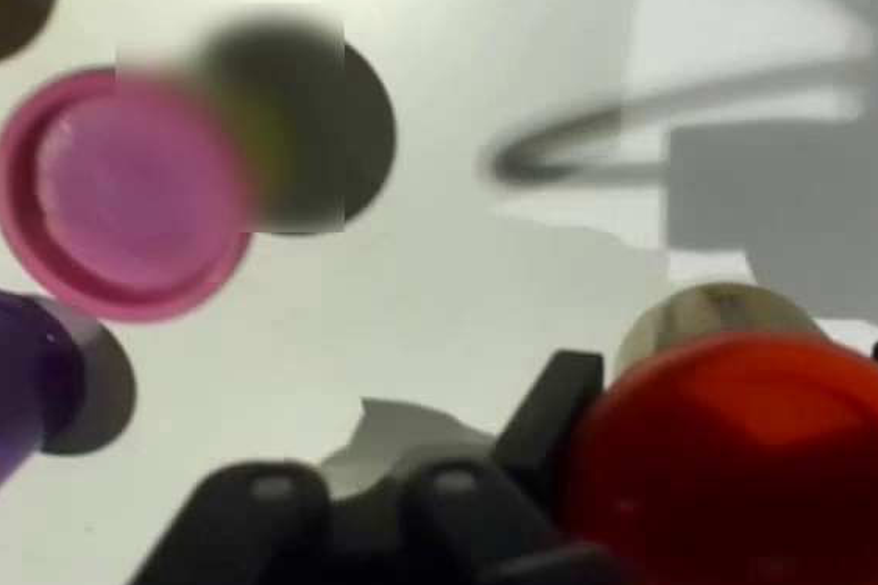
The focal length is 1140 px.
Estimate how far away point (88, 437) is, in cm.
30.2
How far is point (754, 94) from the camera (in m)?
0.248
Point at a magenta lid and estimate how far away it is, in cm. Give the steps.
Position in the image: (122, 187)
Edges: (47, 84), (194, 304)
Size in the image = √((194 - 47)² + (304 - 84)²) = 265 px
Physical size ≈ 4.9 cm
Distance from the camera = focal length × physical size / size in the image = 1140 × 4.9 / 265 = 21.1 cm
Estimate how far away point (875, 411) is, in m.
0.136
